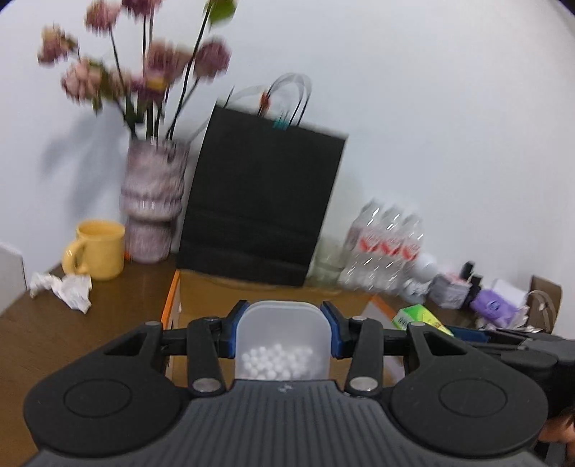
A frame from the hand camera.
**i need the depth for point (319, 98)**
20.9 inches.

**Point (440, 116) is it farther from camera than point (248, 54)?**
Yep.

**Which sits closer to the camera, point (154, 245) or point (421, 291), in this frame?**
Point (154, 245).

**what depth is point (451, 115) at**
22.5 inches.

